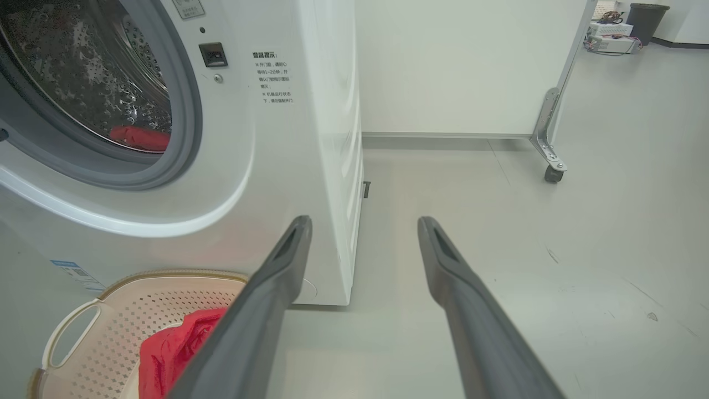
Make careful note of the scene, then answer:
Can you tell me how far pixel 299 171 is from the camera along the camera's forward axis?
0.311 m

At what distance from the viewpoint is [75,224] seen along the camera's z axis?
1.354ft

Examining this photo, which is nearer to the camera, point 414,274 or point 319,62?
point 319,62

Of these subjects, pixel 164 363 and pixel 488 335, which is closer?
pixel 488 335

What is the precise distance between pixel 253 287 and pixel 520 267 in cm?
66.6

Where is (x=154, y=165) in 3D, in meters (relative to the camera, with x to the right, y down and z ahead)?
(-0.254, -0.043, 0.345)

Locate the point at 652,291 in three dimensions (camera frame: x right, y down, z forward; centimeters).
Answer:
(60.7, 18.6, 52.0)

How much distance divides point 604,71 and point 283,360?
88.27 inches

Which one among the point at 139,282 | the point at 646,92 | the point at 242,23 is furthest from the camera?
the point at 646,92

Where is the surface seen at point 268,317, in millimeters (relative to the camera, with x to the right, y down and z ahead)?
(-20, 29, 66)

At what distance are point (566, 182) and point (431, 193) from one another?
413mm

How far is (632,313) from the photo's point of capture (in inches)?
19.39

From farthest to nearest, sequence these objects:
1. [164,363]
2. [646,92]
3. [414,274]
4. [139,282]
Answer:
[646,92] > [414,274] > [139,282] > [164,363]

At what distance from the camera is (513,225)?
0.691 meters

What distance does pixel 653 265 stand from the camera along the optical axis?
0.567 meters

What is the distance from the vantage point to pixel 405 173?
0.890 m

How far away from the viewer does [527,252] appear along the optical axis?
2.051 feet

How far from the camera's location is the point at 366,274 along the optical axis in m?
0.604

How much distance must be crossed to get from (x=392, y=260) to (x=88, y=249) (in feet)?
1.915

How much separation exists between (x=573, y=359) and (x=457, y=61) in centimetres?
75.8

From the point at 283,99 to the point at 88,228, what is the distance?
0.414 m

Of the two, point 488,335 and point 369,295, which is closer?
point 488,335

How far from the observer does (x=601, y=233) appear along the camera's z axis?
2.119 ft
